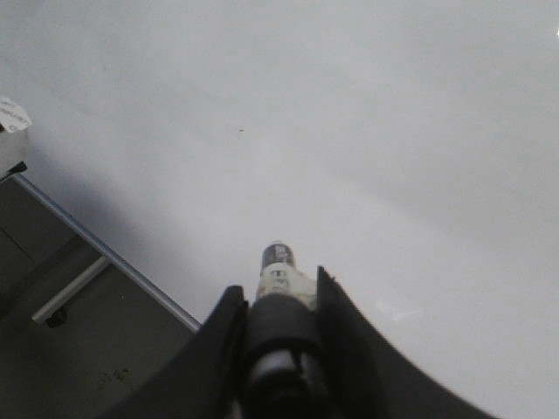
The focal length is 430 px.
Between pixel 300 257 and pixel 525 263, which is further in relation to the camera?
pixel 300 257

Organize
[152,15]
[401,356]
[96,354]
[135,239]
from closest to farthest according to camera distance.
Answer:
1. [401,356]
2. [152,15]
3. [135,239]
4. [96,354]

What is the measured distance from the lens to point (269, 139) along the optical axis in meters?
0.38

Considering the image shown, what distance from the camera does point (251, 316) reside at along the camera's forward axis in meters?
0.10

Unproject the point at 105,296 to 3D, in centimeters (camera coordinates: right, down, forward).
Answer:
(-47.4, 26.8, 119.8)

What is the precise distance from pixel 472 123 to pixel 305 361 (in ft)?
0.83

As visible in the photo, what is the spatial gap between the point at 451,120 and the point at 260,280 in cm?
22.4

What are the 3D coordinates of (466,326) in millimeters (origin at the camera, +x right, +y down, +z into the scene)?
(139, 92, 316)

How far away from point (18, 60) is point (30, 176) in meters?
0.16

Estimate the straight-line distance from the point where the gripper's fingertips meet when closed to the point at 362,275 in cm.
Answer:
25.0

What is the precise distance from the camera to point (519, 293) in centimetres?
29.1

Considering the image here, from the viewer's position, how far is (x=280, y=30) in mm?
344

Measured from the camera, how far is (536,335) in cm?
29.1

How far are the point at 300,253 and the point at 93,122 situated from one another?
0.30 metres

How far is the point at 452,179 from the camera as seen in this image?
0.30m

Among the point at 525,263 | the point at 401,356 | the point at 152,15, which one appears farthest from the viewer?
the point at 152,15

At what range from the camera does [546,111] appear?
0.858 ft

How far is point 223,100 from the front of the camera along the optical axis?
39.5 centimetres

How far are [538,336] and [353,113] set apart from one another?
0.20 m

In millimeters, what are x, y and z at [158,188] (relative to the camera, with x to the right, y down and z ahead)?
(-129, -12, 471)

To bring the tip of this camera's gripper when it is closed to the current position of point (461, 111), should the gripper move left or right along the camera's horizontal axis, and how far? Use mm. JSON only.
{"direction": "right", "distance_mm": 119}

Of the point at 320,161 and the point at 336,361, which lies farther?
the point at 320,161

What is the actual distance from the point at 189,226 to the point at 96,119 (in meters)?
0.17

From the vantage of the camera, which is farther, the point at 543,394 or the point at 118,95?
the point at 118,95

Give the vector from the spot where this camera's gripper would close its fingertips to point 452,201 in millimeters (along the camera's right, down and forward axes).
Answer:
(120, -31, 186)

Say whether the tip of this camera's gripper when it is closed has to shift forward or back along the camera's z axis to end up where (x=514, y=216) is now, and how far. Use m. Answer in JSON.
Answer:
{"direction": "forward", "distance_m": 0.167}

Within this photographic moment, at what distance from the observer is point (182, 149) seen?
437 millimetres
